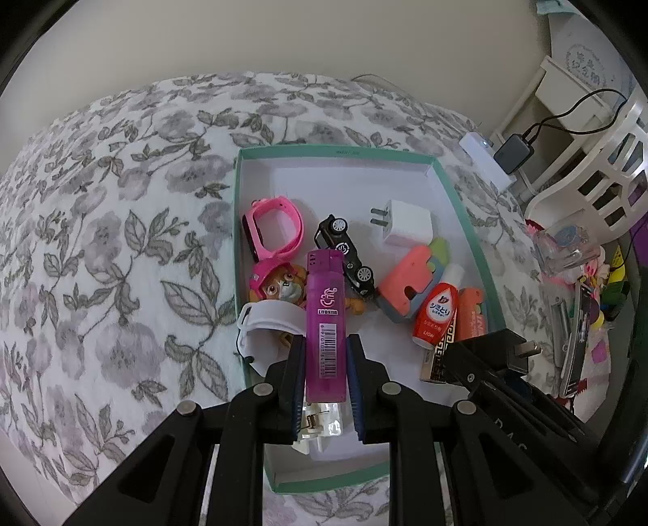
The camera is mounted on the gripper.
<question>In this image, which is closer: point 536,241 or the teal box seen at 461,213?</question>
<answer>the teal box seen at 461,213</answer>
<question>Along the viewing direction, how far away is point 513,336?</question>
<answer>roughly 12.1 centimeters</answer>
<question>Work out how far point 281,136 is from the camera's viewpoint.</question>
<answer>roughly 28.6 centimeters</answer>
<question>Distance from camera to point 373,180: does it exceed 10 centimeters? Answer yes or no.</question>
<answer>yes</answer>
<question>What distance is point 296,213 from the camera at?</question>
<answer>roughly 22.0 centimeters</answer>
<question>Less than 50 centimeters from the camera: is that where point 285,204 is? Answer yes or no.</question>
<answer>yes</answer>
